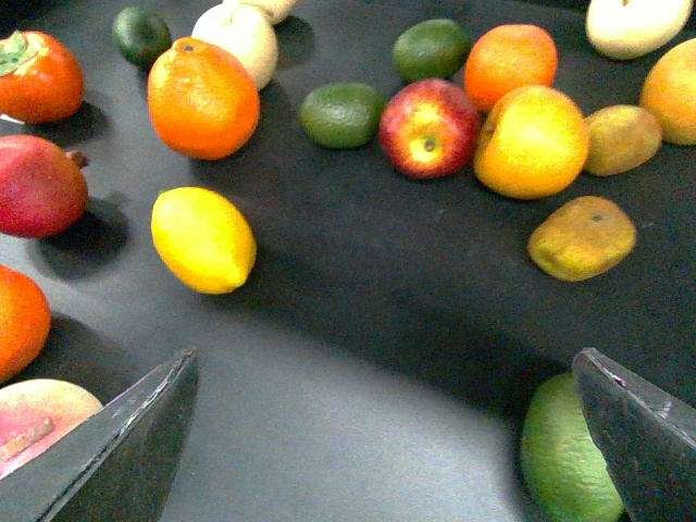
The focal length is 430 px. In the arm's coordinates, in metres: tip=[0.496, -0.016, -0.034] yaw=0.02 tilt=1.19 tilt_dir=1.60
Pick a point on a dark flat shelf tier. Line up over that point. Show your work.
Dark flat shelf tier: pixel (359, 456)
Spot straight below the gripper: (361, 506)
Offset right in the image ≈ 0.000 m
Offset up in the image ≈ 0.027 m
Image right, in the arm's axes = (cos(yaw), sin(yaw)) = (cos(0.02), sin(0.02)) = (1.000, 0.020)
Image up, in the arm's axes = (-sin(yaw), cos(yaw)) = (-0.020, 1.000)
Move = offset right · image right + offset up · image up = 0.000 · (1.000, 0.020) + 0.027 · (-0.020, 1.000) = (-0.001, 0.027) m
Target = tip + move = (0.496, -0.016) + (-0.001, 0.027) = (0.495, 0.011) m
Length of the move = √((-0.001)² + 0.027²) = 0.027 m
Lined up already (within 0.02 m)? 0.027 ≥ 0.02, so no
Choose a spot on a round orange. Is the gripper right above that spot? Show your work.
Round orange: pixel (203, 96)
Spot straight below the gripper: (361, 506)
Offset right in the image ≈ -0.125 m
Offset up in the image ≈ 0.271 m
Image right, in the arm's axes = (cos(yaw), sin(yaw)) = (cos(0.02), sin(0.02)) = (1.000, 0.020)
Image up, in the arm's axes = (-sin(yaw), cos(yaw)) = (-0.020, 1.000)
Move = offset right · image right + offset up · image up = -0.125 · (1.000, 0.020) + 0.271 · (-0.020, 1.000) = (-0.130, 0.269) m
Target = tip + move = (0.496, -0.016) + (-0.130, 0.269) = (0.366, 0.253) m
Length of the move = √((-0.130)² + 0.269²) = 0.299 m
Lined up (within 0.02 m)? 0.299 ≥ 0.02, so no
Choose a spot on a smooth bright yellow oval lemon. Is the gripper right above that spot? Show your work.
Smooth bright yellow oval lemon: pixel (203, 238)
Spot straight below the gripper: (361, 506)
Offset right in the image ≈ -0.104 m
Offset up in the image ≈ 0.146 m
Image right, in the arm's axes = (cos(yaw), sin(yaw)) = (cos(0.02), sin(0.02)) = (1.000, 0.020)
Image up, in the arm's axes = (-sin(yaw), cos(yaw)) = (-0.020, 1.000)
Move = offset right · image right + offset up · image up = -0.104 · (1.000, 0.020) + 0.146 · (-0.020, 1.000) = (-0.107, 0.144) m
Target = tip + move = (0.496, -0.016) + (-0.107, 0.144) = (0.389, 0.128) m
Length of the move = √((-0.107)² + 0.144²) = 0.179 m
Lined up (within 0.02 m)? 0.179 ≥ 0.02, so no
